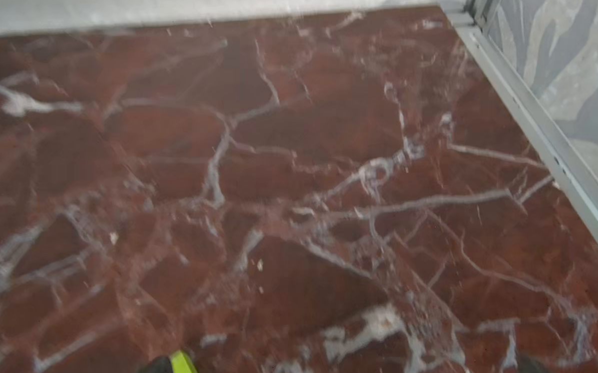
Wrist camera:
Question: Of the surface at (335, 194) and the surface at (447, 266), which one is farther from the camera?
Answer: The surface at (335, 194)

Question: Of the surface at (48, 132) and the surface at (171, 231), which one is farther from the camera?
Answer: The surface at (48, 132)

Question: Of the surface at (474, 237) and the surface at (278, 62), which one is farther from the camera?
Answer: The surface at (278, 62)

